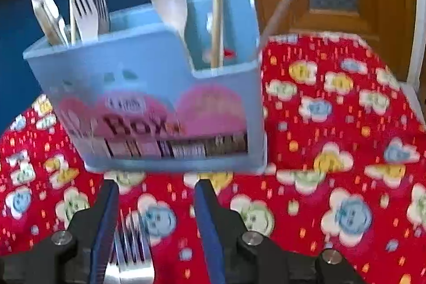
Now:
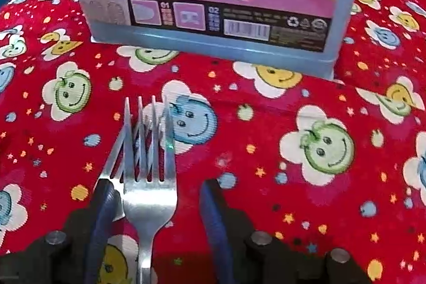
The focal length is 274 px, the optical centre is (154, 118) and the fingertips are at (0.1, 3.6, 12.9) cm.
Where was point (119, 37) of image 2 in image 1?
[103, 163]
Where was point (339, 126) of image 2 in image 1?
[261, 207]
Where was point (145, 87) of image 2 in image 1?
[125, 203]
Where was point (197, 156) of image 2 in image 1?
[165, 244]
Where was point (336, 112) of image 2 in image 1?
[258, 197]
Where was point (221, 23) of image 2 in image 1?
[170, 150]
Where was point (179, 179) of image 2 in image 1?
[154, 261]
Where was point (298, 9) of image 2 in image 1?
[219, 131]
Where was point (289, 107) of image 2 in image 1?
[223, 201]
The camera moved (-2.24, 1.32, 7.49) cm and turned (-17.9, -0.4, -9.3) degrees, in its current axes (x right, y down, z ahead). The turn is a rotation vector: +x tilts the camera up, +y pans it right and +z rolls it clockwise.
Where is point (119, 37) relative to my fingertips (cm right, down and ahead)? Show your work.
Match in image 1: (103, 163)
Lens distortion: too large to triangulate
Depth ≈ 19.2 cm
Right of the camera ≈ -2.6 cm
Down from the camera ≈ -5.9 cm
Offset = (right, down, depth) - fingertips = (-2.6, -5.9, 19.2) - (0.1, 3.6, 12.9) = (-2.7, -9.5, 6.3) cm
Would closing now pinch that exact spot? no
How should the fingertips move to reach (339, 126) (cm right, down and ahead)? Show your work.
Match in image 1: (261, 207)
Lens distortion: too large to triangulate
Depth ≈ 11.6 cm
Right of the camera ≈ 9.4 cm
Down from the camera ≈ 0.4 cm
Offset = (right, down, depth) - fingertips = (9.4, 0.4, 11.6) - (0.1, 3.6, 12.9) = (9.3, -3.2, -1.3) cm
Would closing now pinch that exact spot? no
